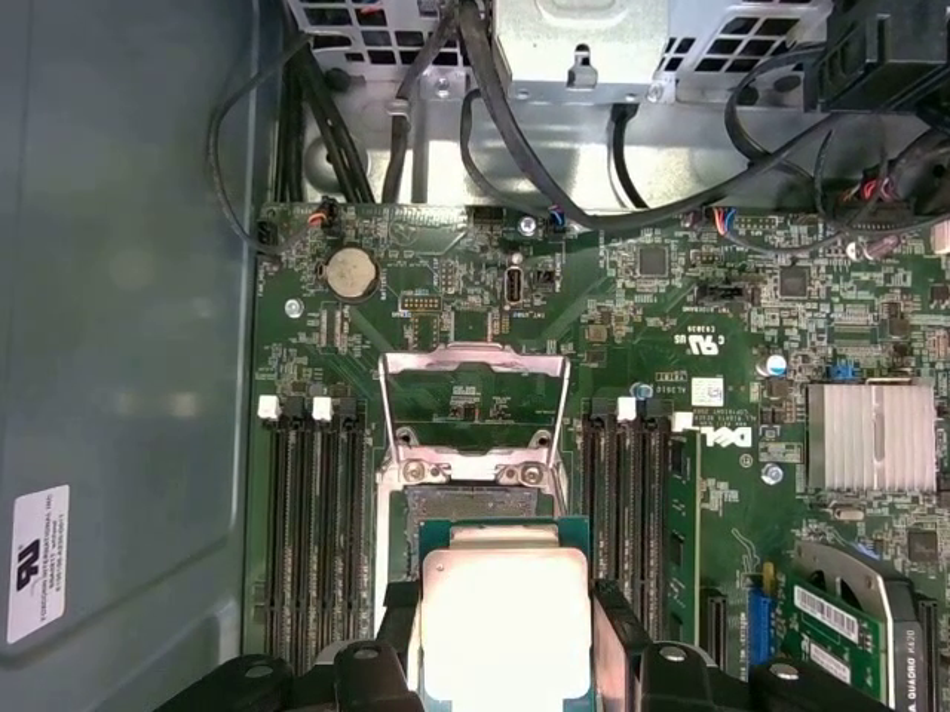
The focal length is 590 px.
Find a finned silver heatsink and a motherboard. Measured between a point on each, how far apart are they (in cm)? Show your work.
Finned silver heatsink: at (872, 436), depth ≈ 22.7 cm
Motherboard: at (728, 404), depth ≈ 23.8 cm
Offset across the image ≈ 5.3 cm
Depth offset = 23.8 - 22.7 = 1.1 cm
Total distance = √(offset across the image² + depth offset²) = √(5.3² + 1.1²) = 5.4 cm
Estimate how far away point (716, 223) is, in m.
0.224
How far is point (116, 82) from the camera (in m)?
0.144
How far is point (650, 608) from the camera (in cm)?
23.0
